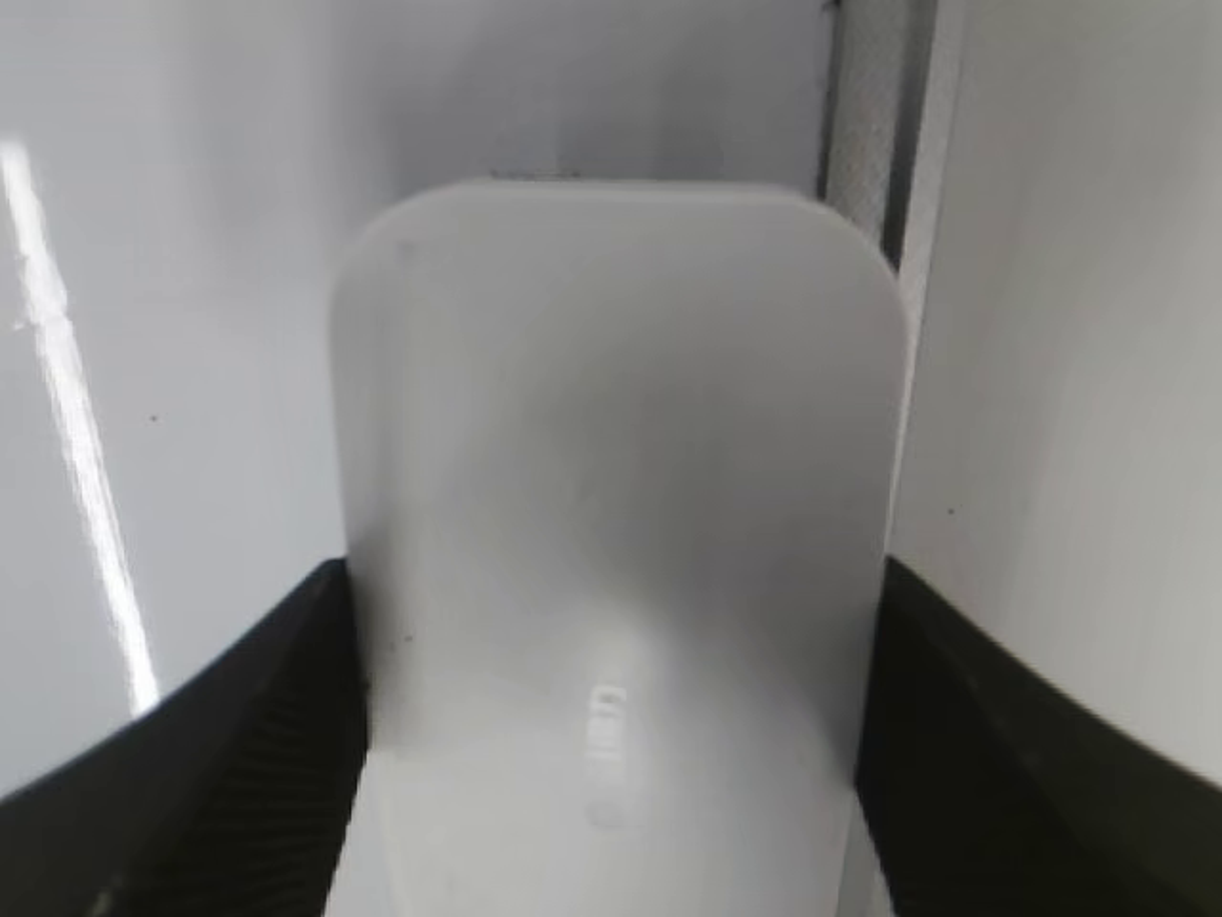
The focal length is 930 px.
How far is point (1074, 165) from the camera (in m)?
0.15
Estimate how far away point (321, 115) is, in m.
0.15
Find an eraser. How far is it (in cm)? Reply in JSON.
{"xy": [611, 383], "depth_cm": 10.4}
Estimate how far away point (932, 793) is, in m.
0.09
